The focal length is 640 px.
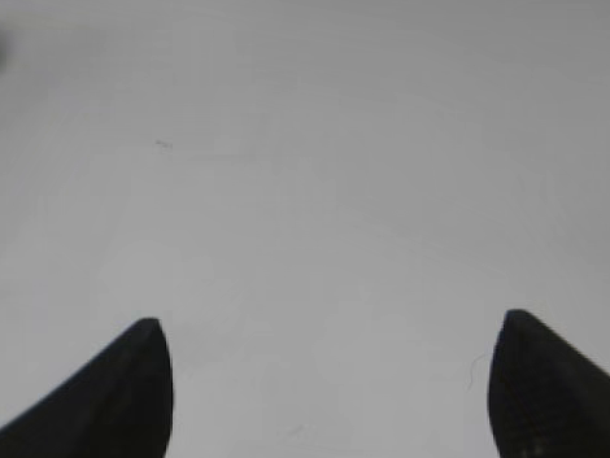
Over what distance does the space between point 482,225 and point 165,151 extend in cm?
21.7

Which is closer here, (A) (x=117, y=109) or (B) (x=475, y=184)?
(B) (x=475, y=184)

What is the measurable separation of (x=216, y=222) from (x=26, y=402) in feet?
0.470

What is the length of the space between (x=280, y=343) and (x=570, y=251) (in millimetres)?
184

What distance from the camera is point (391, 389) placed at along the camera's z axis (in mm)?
330

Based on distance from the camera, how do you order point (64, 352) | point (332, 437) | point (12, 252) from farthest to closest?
point (12, 252) → point (64, 352) → point (332, 437)

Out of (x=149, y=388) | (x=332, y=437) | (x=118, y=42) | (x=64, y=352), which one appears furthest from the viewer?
(x=118, y=42)

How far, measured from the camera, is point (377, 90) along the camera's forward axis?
0.475 m

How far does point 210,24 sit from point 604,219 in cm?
33.9

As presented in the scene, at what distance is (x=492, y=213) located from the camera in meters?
0.400

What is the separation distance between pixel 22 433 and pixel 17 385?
11.31 inches

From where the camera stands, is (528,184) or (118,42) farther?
(118,42)

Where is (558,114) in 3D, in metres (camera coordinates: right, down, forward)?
(0.184, -0.083, 0.454)

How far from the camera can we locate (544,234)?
389 mm

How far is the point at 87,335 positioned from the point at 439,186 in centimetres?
23.2

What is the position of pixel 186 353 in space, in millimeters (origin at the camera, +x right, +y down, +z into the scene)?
(-64, 67, 347)

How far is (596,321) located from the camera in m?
0.351

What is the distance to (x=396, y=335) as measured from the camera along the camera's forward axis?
34.9 cm

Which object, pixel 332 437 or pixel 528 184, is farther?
pixel 528 184

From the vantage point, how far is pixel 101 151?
44.3cm

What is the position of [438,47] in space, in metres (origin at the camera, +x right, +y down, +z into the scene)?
(0.106, -0.145, 0.505)

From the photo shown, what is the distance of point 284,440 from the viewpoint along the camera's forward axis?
12.45 inches

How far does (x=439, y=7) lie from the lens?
21.20 inches
